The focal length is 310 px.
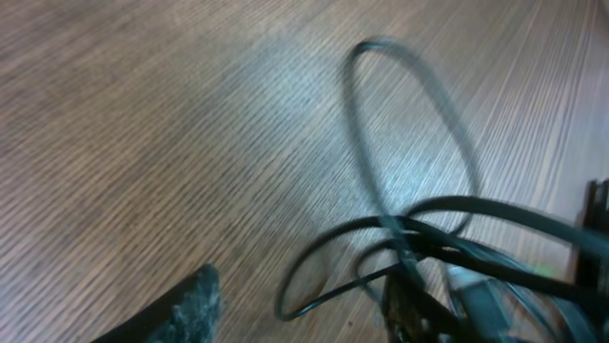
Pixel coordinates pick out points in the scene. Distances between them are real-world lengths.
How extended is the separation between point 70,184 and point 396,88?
0.655ft

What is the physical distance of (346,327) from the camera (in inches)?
6.89

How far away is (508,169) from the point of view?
29.7cm

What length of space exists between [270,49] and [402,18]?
0.417 feet

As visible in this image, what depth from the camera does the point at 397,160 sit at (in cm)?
21.4

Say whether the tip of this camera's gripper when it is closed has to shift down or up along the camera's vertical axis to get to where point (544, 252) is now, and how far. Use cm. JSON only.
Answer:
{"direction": "down", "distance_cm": 5.0}

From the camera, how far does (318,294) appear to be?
16.8 centimetres

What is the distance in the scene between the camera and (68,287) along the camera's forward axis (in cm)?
11.3

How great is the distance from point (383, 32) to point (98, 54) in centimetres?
18.1

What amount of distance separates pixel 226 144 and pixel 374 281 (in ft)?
0.397

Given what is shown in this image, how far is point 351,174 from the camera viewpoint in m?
0.191

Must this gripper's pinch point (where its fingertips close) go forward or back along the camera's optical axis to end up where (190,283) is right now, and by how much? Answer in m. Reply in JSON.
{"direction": "back", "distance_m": 0.017}

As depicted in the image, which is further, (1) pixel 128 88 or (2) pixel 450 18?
(2) pixel 450 18

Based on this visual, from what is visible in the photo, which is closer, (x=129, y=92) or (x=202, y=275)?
(x=202, y=275)

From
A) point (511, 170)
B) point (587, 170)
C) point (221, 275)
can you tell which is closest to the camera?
point (221, 275)

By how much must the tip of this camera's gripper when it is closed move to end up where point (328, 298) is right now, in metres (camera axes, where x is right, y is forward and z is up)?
(0.014, 0.076, -0.036)

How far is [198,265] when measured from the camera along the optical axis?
137mm

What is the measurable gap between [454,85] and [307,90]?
0.508 feet

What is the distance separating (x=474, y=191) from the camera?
10.26 inches

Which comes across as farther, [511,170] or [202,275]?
[511,170]

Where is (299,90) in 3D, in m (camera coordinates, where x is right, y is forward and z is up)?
(-0.003, 0.178, 0.047)

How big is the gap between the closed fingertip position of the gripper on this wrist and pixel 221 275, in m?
0.062

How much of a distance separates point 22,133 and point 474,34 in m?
0.345

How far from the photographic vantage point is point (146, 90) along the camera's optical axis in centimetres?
13.5

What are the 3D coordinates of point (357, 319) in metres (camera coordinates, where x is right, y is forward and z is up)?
(0.030, 0.179, -0.086)

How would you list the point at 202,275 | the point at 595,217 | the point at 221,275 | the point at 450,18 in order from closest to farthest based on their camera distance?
the point at 202,275, the point at 221,275, the point at 450,18, the point at 595,217

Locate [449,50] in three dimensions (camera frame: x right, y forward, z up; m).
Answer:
(0.127, 0.268, 0.106)
